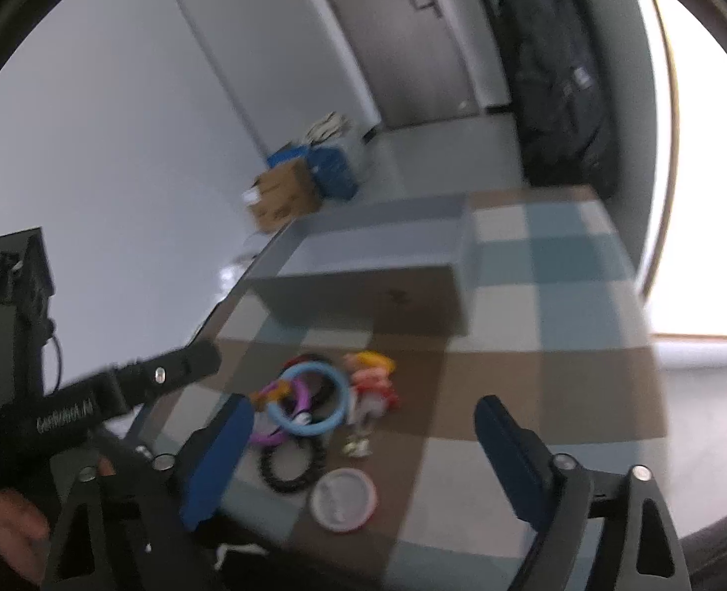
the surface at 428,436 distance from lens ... 6.4 inches
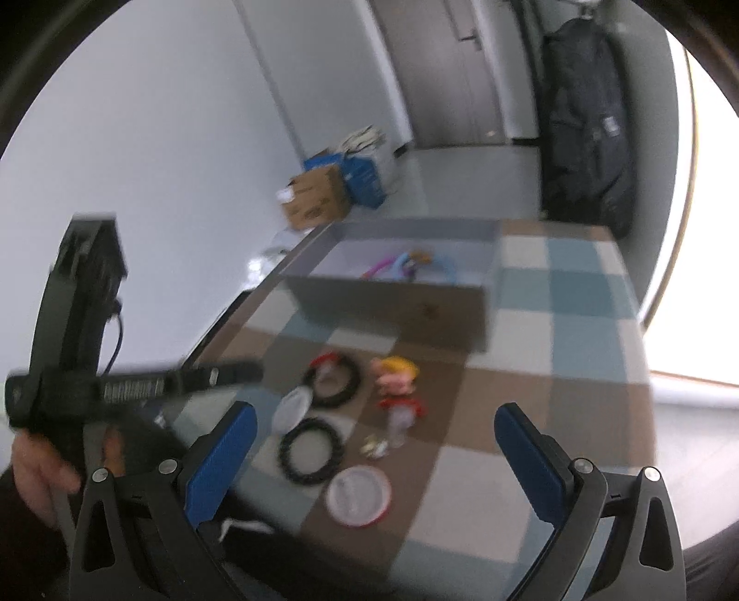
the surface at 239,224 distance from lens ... 41.2 inches
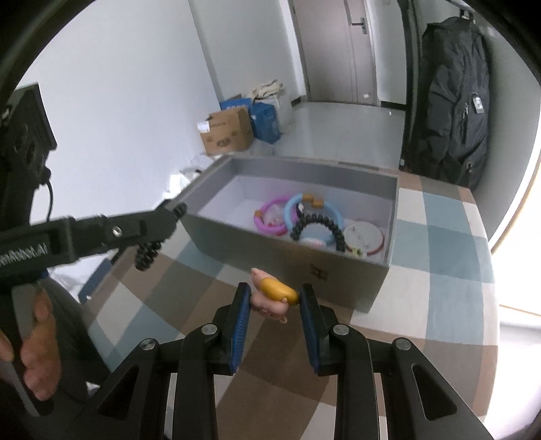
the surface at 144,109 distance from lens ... 29.0 inches
